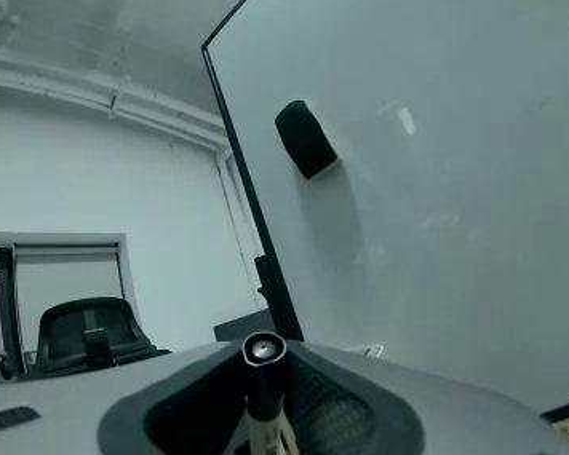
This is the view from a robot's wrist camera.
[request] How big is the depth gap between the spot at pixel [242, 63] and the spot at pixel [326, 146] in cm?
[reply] Roughly 14.0cm.
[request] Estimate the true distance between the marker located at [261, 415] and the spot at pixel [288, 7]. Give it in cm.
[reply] Roughly 56.9cm.
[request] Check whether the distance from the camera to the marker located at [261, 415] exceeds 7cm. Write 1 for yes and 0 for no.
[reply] 1
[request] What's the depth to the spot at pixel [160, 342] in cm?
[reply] Roughly 138.5cm.
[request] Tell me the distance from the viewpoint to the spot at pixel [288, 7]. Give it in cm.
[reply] Roughly 36.0cm.
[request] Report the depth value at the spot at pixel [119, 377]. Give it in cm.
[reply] Roughly 5.9cm.
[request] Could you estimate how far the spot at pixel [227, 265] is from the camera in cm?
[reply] Roughly 213.2cm.
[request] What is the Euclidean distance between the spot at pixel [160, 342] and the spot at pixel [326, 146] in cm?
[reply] Roughly 163.9cm.
